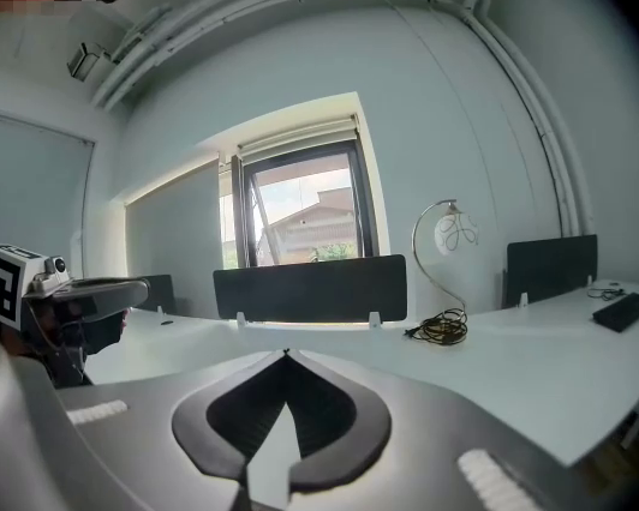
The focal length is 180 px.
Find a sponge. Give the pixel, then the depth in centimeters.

Sponge not visible

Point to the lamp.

(447,238)

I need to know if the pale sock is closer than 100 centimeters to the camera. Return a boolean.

No pale sock in view

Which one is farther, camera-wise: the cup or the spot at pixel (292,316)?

Cup not visible

